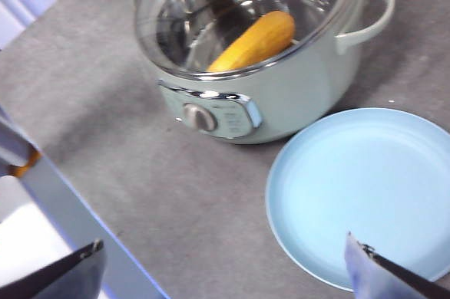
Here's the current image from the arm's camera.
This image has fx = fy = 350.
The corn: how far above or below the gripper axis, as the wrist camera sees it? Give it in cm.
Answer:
up by 8.8cm
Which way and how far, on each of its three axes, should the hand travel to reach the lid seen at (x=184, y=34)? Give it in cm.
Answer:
left by 5.5cm / up by 8.8cm / forward by 35.9cm
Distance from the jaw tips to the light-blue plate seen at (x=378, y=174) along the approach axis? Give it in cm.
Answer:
23.2cm
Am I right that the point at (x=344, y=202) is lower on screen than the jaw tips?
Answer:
no
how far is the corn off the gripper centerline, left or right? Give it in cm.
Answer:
right by 5.0cm
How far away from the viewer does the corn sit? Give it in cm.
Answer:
40.0cm
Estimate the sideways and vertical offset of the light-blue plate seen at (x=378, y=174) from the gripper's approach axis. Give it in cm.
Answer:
right by 16.0cm / down by 5.3cm
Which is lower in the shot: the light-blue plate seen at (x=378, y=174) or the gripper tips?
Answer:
the gripper tips
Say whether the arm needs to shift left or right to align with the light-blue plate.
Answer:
right
